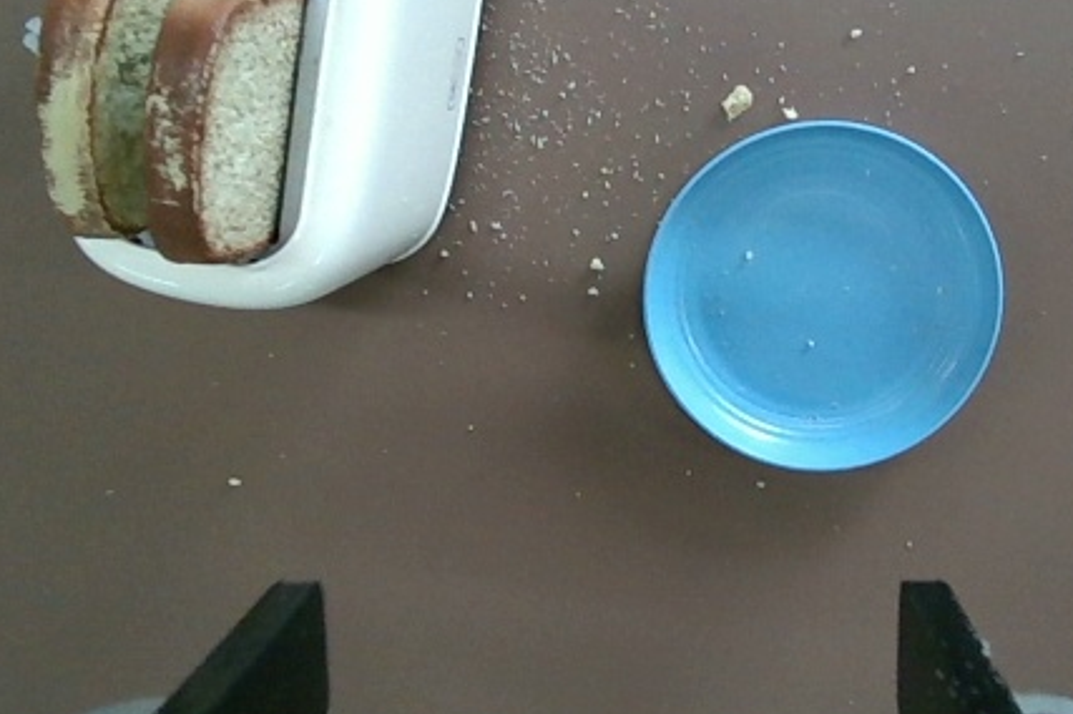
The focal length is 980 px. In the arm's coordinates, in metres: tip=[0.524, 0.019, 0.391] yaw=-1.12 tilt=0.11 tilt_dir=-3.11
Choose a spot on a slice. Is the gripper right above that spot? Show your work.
Slice: pixel (229, 36)
Spot straight below the gripper: (688, 220)
Error right in the picture ≈ -0.148 m
Error up in the picture ≈ 0.100 m
Picture right, in the arm's axes = (cos(yaw), sin(yaw)) = (cos(-1.12), sin(-1.12)) = (0.436, -0.900)
Picture up, in the arm's axes = (-sin(yaw), cos(yaw)) = (0.900, 0.436)
Move = error right × picture right + error up × picture up = -0.148 × (0.436, -0.900) + 0.100 × (0.900, 0.436) = (0.025, 0.177) m
Target = tip + move = (0.524, 0.019) + (0.025, 0.177) = (0.549, 0.196) m
Distance to move = √(0.025² + 0.177²) = 0.179 m
Lined up (within 0.02 m)? 0.179 ≥ 0.02, so no
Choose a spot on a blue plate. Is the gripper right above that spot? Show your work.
Blue plate: pixel (822, 267)
Spot straight below the gripper: (688, 220)
Error right in the picture ≈ 0.076 m
Error up in the picture ≈ -0.030 m
Picture right, in the arm's axes = (cos(yaw), sin(yaw)) = (cos(-1.12), sin(-1.12)) = (0.436, -0.900)
Picture up, in the arm's axes = (-sin(yaw), cos(yaw)) = (0.900, 0.436)
Move = error right × picture right + error up × picture up = 0.076 × (0.436, -0.900) + (-0.030) × (0.900, 0.436) = (0.006, -0.081) m
Target = tip + move = (0.524, 0.019) + (0.006, -0.081) = (0.530, -0.062) m
Distance to move = √(0.006² + (-0.081)²) = 0.081 m
Lined up (within 0.02 m)? 0.081 ≥ 0.02, so no
